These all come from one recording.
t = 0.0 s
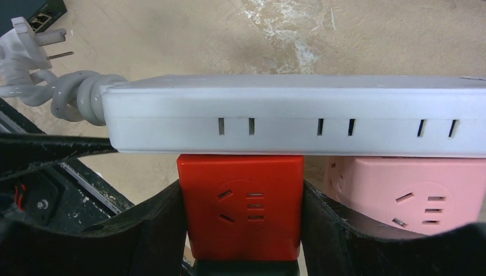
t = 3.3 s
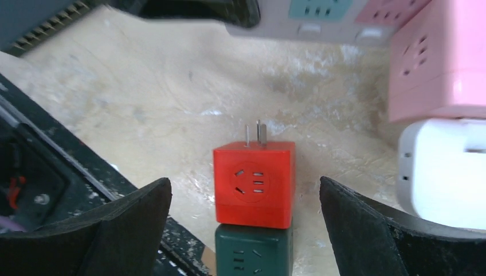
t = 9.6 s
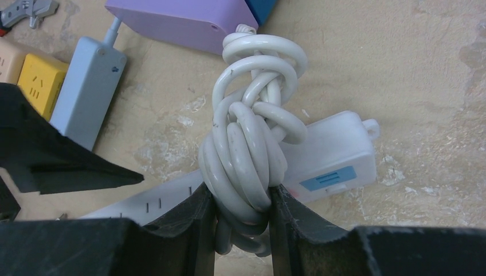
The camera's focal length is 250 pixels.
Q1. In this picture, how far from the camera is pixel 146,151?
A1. I'd estimate 289 millimetres.

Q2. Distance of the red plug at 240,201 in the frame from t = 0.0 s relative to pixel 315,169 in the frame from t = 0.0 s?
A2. ~133 millimetres

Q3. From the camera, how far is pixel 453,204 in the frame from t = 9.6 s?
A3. The camera is 186 millimetres from pixel 453,204 in the frame from t = 9.6 s.

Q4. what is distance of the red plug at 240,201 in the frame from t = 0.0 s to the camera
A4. Roughly 118 millimetres.

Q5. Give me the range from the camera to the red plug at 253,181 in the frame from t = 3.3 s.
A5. I'd say 185 millimetres.

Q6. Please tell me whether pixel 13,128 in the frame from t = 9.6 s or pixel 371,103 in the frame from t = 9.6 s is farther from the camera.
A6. Pixel 371,103 in the frame from t = 9.6 s is more distant.

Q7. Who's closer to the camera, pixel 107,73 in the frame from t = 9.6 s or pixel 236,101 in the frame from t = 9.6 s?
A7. That would be pixel 236,101 in the frame from t = 9.6 s.

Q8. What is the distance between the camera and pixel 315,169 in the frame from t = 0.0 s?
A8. Around 233 millimetres.

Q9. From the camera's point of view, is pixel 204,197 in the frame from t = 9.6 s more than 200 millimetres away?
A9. No.

